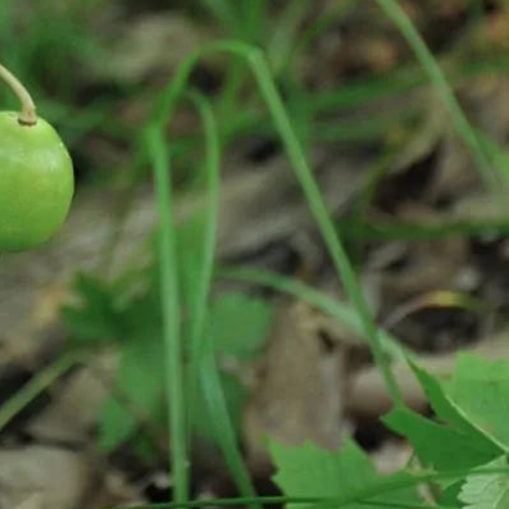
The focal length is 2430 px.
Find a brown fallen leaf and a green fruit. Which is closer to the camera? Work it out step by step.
Brown fallen leaf: pixel (295, 387), depth ~ 85.3 cm
Green fruit: pixel (8, 183), depth ~ 62.3 cm
Depths: 62.3 < 85.3
Closer to the camera: green fruit
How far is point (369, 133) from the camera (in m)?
1.015
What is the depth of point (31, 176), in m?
0.624
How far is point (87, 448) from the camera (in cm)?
87.7
